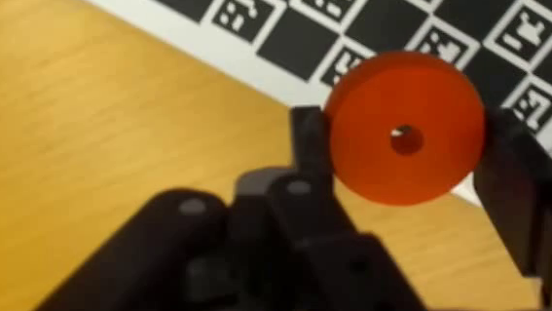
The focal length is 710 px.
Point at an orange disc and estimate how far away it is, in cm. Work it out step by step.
Location: (403, 108)
Endpoints: (397, 53), (415, 203)
Apparent span = √((415 - 397)² + (203 - 53)²) = 151 px
True span ≈ 3.7 cm
Depth = focal length × true span / apparent span = 710 × 3.7 / 151 = 17.4 cm
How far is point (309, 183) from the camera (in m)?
0.13
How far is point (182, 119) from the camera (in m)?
0.25
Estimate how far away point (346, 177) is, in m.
0.17
